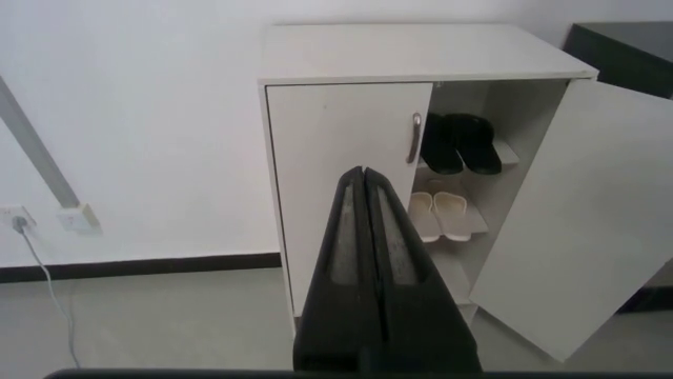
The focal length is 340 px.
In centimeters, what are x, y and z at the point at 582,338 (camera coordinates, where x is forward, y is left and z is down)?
(72.8, -52.2, 30.9)

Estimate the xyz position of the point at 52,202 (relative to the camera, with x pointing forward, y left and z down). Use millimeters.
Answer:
(875, 729, 24)

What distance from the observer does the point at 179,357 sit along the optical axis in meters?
0.919

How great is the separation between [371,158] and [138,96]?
20.84 inches

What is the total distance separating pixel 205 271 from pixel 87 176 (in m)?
0.427

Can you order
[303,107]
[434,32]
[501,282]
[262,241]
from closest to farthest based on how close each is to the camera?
[303,107] < [434,32] < [501,282] < [262,241]

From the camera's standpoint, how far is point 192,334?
0.961 meters

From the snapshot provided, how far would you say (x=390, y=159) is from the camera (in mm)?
554

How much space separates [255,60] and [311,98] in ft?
0.973

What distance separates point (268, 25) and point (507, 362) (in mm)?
1018

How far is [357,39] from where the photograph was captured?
0.585 m

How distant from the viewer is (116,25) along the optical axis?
25.23 inches

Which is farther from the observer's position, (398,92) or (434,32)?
(434,32)

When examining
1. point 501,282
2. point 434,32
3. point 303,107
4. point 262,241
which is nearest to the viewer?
point 303,107

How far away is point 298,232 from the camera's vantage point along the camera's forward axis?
63.4 centimetres

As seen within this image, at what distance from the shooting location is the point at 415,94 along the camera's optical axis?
0.485 meters

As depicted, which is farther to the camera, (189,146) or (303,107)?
(189,146)

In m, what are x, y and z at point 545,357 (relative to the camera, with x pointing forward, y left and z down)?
(0.947, -0.577, 0.454)

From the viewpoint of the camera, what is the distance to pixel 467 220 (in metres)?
0.832

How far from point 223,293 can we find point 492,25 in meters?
0.984

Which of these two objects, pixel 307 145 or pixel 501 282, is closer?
pixel 307 145

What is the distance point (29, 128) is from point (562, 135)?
105.7 centimetres

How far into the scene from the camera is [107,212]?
0.914 meters
